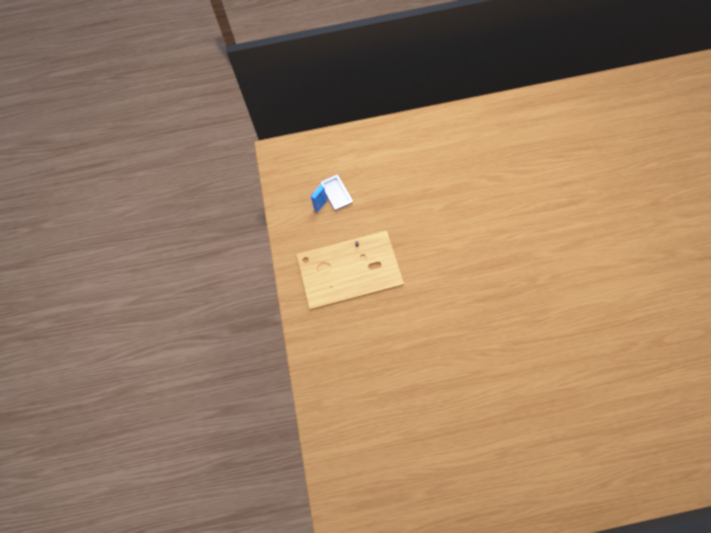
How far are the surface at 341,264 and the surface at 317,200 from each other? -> About 14.7cm
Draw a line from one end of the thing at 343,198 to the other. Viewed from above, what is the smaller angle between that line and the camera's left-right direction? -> About 64 degrees
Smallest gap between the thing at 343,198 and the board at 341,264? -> About 8.0cm
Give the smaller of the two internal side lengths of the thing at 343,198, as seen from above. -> About 3.3cm
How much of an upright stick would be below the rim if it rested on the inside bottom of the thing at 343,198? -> About 0.9cm
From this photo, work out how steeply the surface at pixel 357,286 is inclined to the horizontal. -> About 0 degrees
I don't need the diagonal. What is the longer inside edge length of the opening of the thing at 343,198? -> About 6.8cm
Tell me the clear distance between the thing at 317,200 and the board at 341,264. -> About 9.0cm
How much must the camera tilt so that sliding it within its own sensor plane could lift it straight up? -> About 66 degrees
